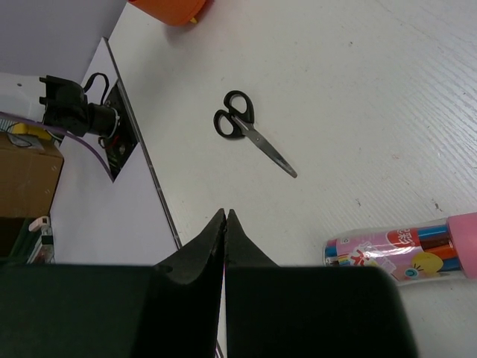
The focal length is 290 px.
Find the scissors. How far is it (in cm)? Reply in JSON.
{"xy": [242, 122], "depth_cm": 38.1}
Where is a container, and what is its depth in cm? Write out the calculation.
Pixel: (437, 249)
Edges: (399, 227), (403, 281)
Span in the image = √((403 − 399)² + (281 − 227)²) = 54 px
Real span ≈ 3.9 cm
Depth = focal length × real span ÷ span in the image = 290 × 3.9 ÷ 54 = 20.9 cm
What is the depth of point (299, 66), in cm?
33.6
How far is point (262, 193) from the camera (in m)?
0.35
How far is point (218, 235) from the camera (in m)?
0.11
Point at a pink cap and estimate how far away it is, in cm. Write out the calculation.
Pixel: (463, 225)
Edges: (462, 215), (462, 268)
Span in the image = 268 − 215 = 53 px
Real span ≈ 3.5 cm
Depth = focal length × real span ÷ span in the image = 290 × 3.5 ÷ 53 = 19.2 cm
